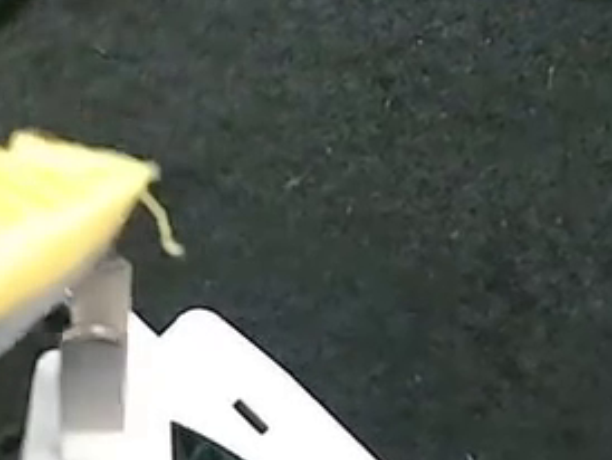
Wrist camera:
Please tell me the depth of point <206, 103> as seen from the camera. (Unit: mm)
179 millimetres.
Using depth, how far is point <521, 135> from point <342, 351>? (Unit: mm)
51 millimetres.
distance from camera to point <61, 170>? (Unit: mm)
85 millimetres.
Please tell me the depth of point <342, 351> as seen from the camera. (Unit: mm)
174 millimetres.
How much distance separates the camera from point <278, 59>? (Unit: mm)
183 millimetres.
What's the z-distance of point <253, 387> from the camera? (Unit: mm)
151 millimetres.
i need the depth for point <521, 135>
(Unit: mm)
188 millimetres.
